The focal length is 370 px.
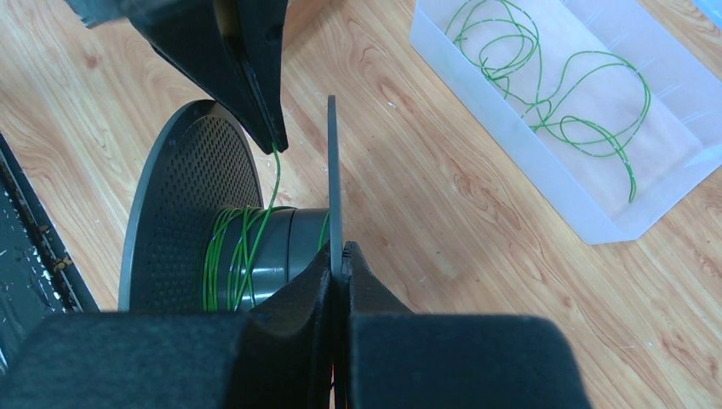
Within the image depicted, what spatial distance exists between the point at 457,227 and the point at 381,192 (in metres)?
0.083

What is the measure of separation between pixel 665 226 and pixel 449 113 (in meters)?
0.243

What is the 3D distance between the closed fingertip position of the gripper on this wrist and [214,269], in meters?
0.062

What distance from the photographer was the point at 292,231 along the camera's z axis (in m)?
0.179

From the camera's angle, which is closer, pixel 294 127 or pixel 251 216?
pixel 251 216

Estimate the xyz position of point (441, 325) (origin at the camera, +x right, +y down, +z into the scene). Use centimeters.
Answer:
(0.8, 1.1, 3.3)

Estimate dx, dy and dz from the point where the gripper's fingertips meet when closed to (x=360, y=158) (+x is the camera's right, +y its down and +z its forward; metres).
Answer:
(0.009, -0.064, 0.227)

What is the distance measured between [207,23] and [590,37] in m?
0.436

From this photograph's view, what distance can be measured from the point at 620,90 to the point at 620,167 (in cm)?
8.5

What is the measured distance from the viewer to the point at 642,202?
35.5cm

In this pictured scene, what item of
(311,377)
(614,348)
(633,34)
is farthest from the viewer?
(633,34)

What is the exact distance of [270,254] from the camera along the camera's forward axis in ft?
0.563

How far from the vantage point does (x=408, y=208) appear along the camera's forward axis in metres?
0.366

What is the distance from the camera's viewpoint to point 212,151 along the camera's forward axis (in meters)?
0.176

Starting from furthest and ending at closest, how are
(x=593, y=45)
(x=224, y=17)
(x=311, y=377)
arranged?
(x=593, y=45)
(x=224, y=17)
(x=311, y=377)

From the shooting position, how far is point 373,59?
0.399 metres

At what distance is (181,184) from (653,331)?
42.2cm

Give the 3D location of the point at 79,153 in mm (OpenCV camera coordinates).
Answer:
(-290, -50, 378)

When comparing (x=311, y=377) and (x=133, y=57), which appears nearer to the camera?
(x=311, y=377)

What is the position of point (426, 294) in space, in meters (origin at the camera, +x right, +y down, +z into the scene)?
(0.066, 0.088, 0.350)

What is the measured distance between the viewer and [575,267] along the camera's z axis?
355 millimetres

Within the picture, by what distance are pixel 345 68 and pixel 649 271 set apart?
368mm

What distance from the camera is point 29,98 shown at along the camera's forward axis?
390mm

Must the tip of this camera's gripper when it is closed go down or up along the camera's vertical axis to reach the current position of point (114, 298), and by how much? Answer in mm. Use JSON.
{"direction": "down", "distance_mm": 73}

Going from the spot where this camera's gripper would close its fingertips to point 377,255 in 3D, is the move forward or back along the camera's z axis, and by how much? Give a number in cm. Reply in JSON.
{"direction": "forward", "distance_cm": 20.8}

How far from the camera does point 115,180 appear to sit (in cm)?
37.2

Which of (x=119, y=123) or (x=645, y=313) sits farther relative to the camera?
(x=119, y=123)
